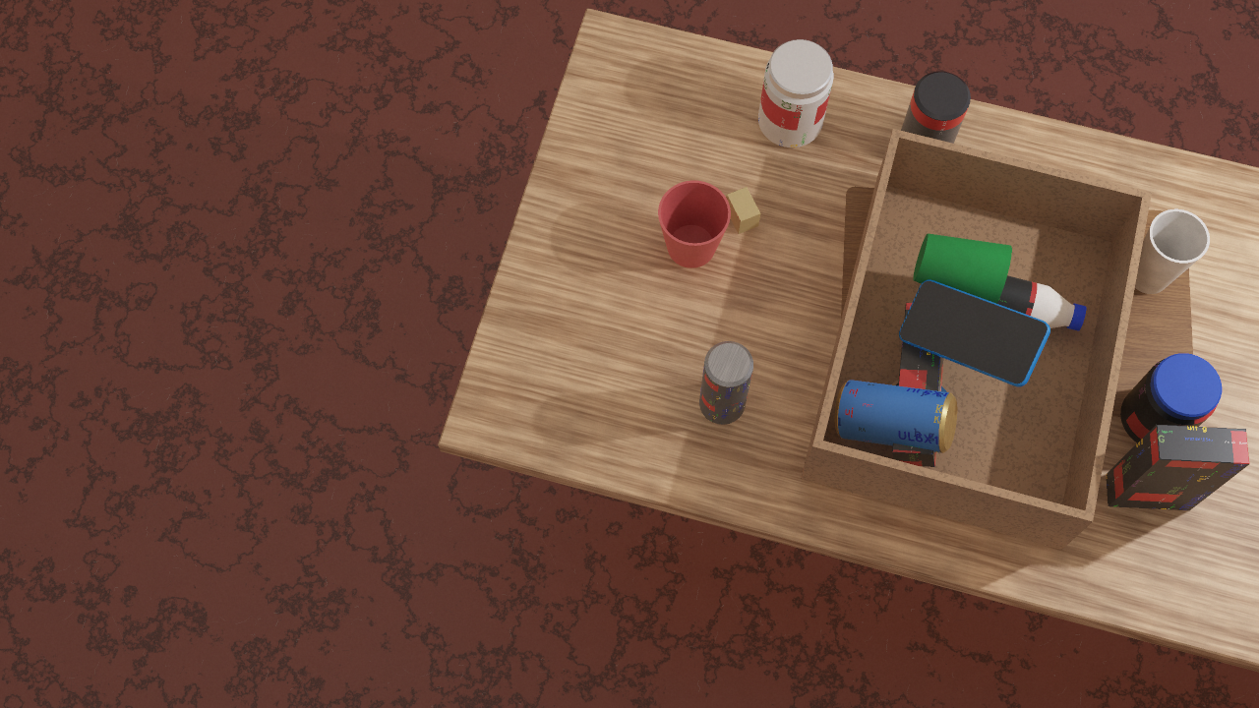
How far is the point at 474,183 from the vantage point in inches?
105.11

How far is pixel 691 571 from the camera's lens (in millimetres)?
2418

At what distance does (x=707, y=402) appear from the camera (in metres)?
1.698

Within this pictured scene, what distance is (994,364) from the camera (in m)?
1.629

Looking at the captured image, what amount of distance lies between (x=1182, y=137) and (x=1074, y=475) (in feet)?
4.085

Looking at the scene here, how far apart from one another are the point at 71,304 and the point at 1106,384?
5.729ft

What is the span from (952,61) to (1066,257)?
1.030m

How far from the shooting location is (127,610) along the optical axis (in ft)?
7.857

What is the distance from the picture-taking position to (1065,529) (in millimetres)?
1628

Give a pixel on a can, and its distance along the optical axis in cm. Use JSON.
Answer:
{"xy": [725, 382], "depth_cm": 162.4}

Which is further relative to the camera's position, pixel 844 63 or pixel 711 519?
pixel 844 63

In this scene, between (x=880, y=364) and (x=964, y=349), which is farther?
(x=880, y=364)

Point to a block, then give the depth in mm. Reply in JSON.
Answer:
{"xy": [743, 210], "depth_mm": 1807}

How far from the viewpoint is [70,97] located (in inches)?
107.56

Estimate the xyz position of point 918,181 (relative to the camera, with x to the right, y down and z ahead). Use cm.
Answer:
(34.7, -20.8, 182.5)

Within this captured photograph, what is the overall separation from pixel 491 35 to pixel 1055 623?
1423mm

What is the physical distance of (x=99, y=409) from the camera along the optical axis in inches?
99.07

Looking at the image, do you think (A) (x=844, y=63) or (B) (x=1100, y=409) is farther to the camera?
(A) (x=844, y=63)

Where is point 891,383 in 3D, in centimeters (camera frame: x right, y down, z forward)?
(30.4, 3.4, 176.2)
